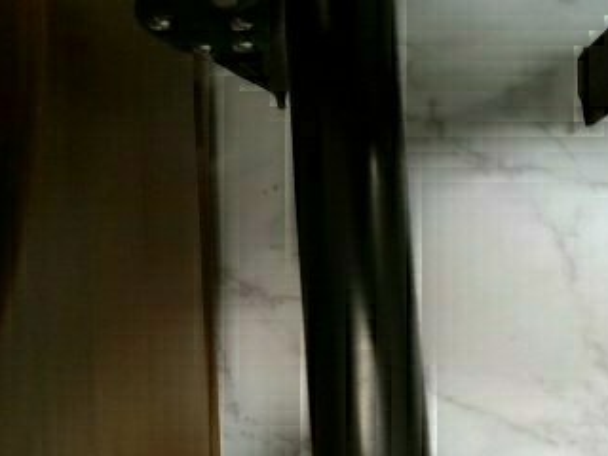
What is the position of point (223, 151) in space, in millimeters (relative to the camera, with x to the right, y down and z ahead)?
(-27, -26, 197)

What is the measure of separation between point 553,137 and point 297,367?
0.354 feet

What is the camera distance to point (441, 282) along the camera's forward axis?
182 millimetres

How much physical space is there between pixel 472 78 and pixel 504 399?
0.10m

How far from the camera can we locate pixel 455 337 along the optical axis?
0.18m

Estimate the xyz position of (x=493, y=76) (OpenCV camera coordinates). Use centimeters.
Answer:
(6.0, -4.8, 18.4)

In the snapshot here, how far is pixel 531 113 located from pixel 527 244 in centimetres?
4.1

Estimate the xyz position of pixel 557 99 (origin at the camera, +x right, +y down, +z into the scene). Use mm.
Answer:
(79, -40, 181)

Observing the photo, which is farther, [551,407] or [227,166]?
[227,166]

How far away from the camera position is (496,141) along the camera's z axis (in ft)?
0.60

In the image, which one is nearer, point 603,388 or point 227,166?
point 603,388

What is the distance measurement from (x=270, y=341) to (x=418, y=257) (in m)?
0.06

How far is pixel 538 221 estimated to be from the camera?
179 millimetres

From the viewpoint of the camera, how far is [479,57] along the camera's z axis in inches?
7.30

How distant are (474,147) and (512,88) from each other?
2.2 cm

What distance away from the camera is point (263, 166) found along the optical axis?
0.20 m

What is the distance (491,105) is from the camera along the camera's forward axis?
0.603ft

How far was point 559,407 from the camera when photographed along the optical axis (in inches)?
6.86

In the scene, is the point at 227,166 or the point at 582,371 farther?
the point at 227,166

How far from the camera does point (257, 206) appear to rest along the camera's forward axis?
0.19m
